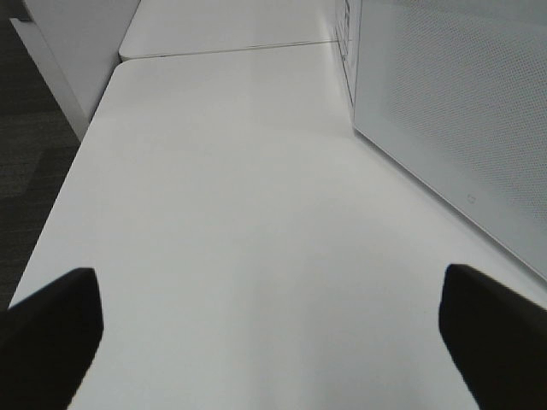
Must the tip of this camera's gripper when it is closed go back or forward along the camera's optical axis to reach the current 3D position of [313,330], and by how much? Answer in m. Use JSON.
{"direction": "forward", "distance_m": 0.244}

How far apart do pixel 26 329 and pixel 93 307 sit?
0.03 metres

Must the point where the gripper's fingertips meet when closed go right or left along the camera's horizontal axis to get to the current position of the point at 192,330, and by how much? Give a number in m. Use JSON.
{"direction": "left", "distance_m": 0.070}

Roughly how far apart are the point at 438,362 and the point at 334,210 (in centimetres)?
17.4

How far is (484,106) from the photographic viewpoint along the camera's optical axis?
13.52 inches

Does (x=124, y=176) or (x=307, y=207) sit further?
(x=124, y=176)

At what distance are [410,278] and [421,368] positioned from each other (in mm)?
80

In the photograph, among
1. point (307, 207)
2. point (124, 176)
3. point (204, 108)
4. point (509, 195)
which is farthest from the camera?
point (204, 108)

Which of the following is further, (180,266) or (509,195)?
(180,266)

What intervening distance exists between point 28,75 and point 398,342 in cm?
218.9

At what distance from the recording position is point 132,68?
69.2 cm

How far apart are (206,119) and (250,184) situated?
14.5 centimetres

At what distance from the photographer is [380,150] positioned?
0.51m

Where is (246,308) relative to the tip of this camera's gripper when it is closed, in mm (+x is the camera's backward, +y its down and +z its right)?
(-264, 80, -23)

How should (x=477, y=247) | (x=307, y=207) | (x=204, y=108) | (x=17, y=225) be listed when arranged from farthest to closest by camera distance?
(x=17, y=225) > (x=204, y=108) > (x=307, y=207) > (x=477, y=247)

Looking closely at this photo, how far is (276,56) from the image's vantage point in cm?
66.9

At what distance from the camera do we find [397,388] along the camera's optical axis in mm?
327

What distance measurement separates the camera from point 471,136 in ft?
1.21

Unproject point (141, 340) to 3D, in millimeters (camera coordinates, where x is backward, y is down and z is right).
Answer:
(-375, 136, -115)

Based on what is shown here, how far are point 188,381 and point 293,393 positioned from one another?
0.283 ft

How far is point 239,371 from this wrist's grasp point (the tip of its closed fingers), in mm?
258

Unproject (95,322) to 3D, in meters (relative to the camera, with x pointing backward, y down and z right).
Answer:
(-0.116, 0.037, -0.048)

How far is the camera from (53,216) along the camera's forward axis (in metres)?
0.49

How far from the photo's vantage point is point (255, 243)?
0.43 meters

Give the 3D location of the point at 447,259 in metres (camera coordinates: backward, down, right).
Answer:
(-0.399, 0.069, 0.165)

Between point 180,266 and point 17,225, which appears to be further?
point 17,225

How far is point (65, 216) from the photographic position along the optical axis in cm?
48.6
